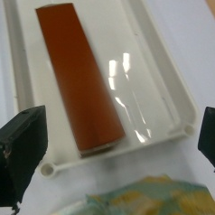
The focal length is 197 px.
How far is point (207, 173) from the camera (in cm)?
24.9
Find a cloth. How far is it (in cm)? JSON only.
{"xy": [143, 199], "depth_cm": 15.3}
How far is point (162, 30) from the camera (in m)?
0.33
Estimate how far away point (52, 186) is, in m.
0.22
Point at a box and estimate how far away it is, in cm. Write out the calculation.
Location: (79, 77)
Endpoints: (57, 83), (99, 69)
Size in pixels = √((99 − 57)² + (83 − 69)²) = 44 px
Real size ≈ 4.7 cm
Depth = focal length × real size / size in pixels = 197 × 4.7 / 44 = 21.0 cm
